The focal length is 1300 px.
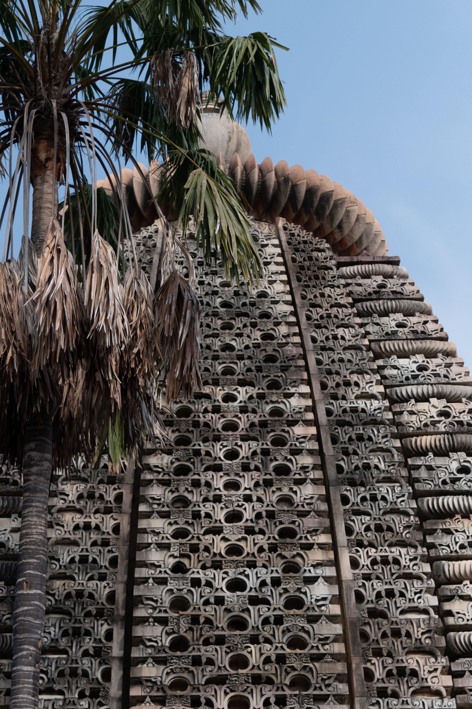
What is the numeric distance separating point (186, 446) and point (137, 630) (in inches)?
92.1

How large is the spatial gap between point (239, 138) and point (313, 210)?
194cm

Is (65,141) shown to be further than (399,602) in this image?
No

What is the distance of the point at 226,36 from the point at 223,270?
4.89m

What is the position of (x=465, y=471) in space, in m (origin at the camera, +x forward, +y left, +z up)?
(13.63, -2.40, -1.23)

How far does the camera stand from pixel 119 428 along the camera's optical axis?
10.6 m

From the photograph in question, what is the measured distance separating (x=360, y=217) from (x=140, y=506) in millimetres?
5938

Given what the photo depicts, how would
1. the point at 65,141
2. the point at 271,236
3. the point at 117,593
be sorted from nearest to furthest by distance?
the point at 65,141 → the point at 117,593 → the point at 271,236

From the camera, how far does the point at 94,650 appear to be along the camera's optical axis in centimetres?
1175

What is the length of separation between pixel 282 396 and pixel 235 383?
54cm

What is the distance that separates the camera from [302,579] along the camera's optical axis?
481 inches

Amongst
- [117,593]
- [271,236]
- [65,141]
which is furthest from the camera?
[271,236]

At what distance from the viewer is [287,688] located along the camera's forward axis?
451 inches

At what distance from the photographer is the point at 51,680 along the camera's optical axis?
1157cm

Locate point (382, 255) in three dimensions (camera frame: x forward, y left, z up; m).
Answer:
(17.05, -1.91, 1.29)

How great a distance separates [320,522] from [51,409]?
4055 mm

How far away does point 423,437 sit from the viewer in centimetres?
1391

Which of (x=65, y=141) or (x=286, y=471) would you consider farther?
(x=286, y=471)

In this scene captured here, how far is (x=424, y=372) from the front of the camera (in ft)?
48.3

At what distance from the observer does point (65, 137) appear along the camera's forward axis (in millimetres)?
10293

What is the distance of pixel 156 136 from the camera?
10562mm

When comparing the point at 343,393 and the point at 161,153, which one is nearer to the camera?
the point at 161,153

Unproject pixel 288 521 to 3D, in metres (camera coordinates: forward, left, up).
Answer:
(12.71, -0.52, -1.64)
